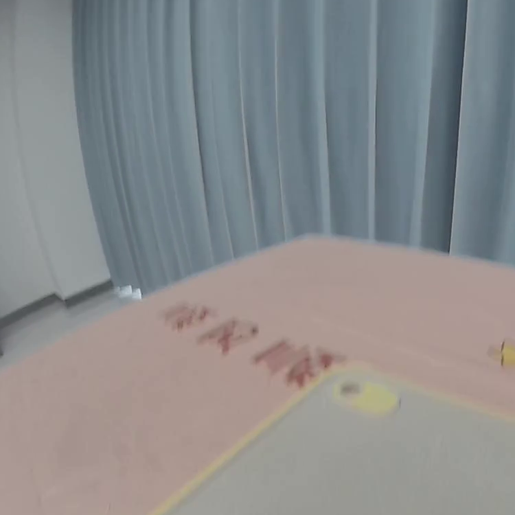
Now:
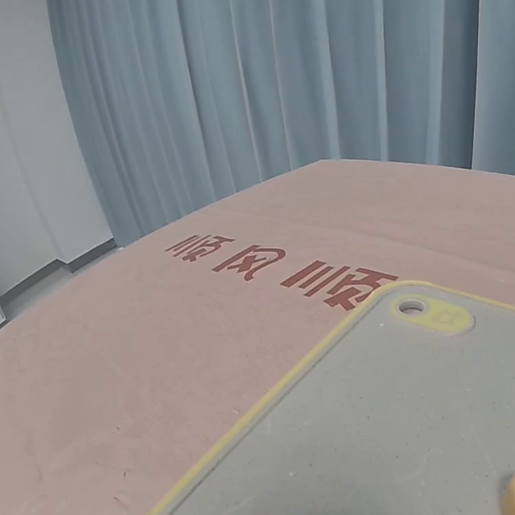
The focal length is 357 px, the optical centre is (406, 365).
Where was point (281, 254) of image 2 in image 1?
[255, 330]
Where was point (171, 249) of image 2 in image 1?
[162, 315]
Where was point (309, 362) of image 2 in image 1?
[261, 430]
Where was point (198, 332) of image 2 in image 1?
[178, 396]
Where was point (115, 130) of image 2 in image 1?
[124, 177]
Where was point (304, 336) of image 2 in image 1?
[261, 407]
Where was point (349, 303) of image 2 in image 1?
[303, 381]
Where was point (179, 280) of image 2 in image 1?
[167, 346]
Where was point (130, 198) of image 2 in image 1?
[132, 243]
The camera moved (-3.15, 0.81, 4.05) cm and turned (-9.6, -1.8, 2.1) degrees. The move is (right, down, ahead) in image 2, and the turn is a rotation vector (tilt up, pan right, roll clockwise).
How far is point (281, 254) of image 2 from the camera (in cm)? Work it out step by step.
Same point in image 1: (255, 330)
Lens distortion: too large to triangulate
Depth by eye ≈ 25.4 cm
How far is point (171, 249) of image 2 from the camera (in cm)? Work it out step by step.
Same point in image 1: (162, 315)
Lens distortion: too large to triangulate
Depth by eye ≈ 28.6 cm
